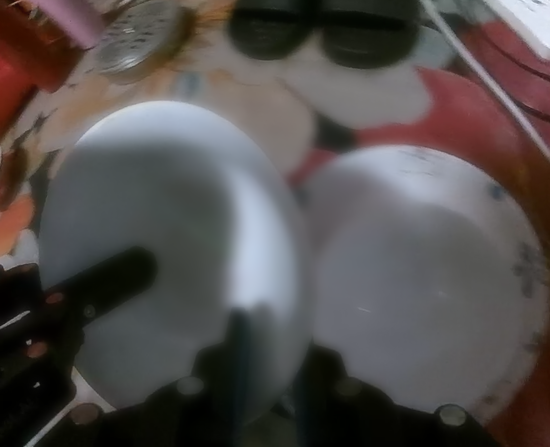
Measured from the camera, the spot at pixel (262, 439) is 8.9 inches away.
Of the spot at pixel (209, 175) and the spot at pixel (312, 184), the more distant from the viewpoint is the spot at pixel (312, 184).
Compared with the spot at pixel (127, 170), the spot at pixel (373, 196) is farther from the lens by 4.0 inches.
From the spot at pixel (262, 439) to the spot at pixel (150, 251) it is 7.2 inches.
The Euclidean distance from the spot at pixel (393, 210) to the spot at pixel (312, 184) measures 2.4 inches.
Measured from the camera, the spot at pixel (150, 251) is 5.5 inches away.
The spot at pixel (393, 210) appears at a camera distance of 8.9 inches.
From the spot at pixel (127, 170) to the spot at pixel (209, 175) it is 1.3 inches.
